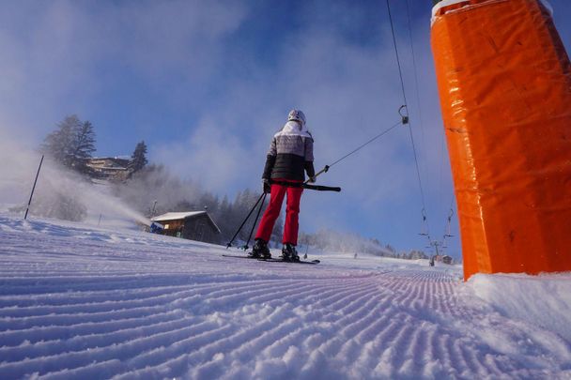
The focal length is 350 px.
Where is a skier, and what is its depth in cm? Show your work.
Position in the image: (285, 181)
Edges: (270, 256), (298, 110)
Span in the image = sqrt((298 - 270)^2 + (256 - 110)^2) = 149 px
Actual span: about 182.3 cm
Depth = focal length * actual span / span in the image = 350 * 182.3 / 149 = 428.2 cm
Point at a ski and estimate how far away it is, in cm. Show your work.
Position in the image: (273, 260)
Edges: (223, 255), (320, 262)
Span in the image = sqrt((320 - 223)^2 + (262 - 255)^2) = 97 px
Actual span: about 111.4 cm
Depth = focal length * actual span / span in the image = 350 * 111.4 / 97 = 402.0 cm
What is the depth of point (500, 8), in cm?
343.6
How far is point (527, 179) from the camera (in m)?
3.204
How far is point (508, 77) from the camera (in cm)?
332.9
